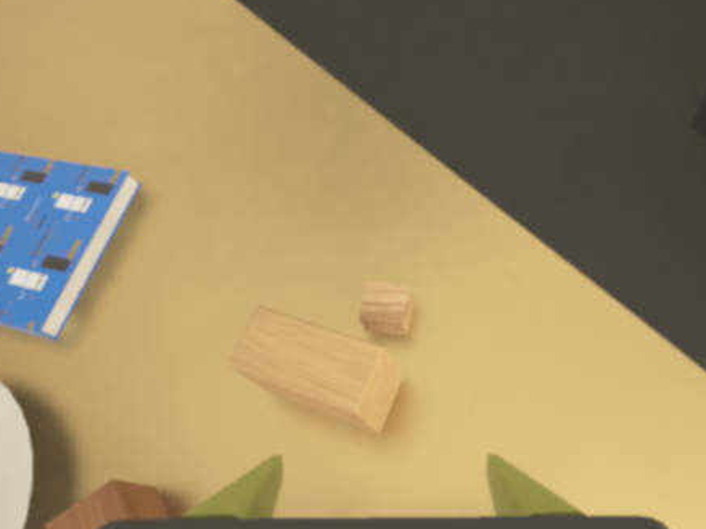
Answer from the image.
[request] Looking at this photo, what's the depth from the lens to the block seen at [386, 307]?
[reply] roughly 12.7 inches
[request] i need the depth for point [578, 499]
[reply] roughly 10.2 inches
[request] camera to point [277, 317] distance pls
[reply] roughly 11.7 inches
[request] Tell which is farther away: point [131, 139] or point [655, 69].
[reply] point [655, 69]
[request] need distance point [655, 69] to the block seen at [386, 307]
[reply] roughly 59.8 inches
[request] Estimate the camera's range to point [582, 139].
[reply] roughly 55.9 inches
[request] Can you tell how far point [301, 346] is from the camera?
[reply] roughly 11.2 inches
